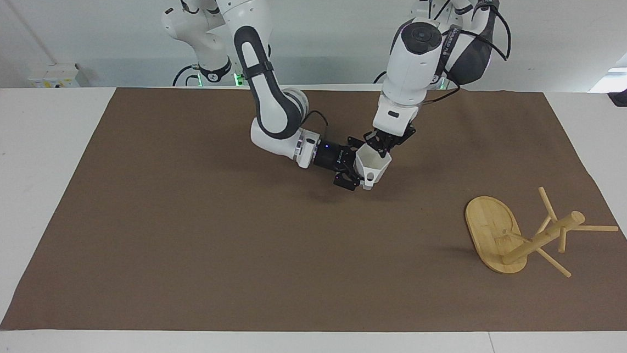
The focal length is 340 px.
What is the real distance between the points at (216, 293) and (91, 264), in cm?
33.4
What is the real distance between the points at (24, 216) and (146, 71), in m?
1.21
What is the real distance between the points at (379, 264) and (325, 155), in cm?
31.5
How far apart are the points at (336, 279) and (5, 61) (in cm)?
214.8
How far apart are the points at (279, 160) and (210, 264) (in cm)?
36.1
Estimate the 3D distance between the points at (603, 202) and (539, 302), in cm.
41.0
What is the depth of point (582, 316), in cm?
81.2
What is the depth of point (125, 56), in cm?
184.3
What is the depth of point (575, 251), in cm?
90.7
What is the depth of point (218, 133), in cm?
111.5
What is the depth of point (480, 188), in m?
1.01
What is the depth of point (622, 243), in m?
0.92
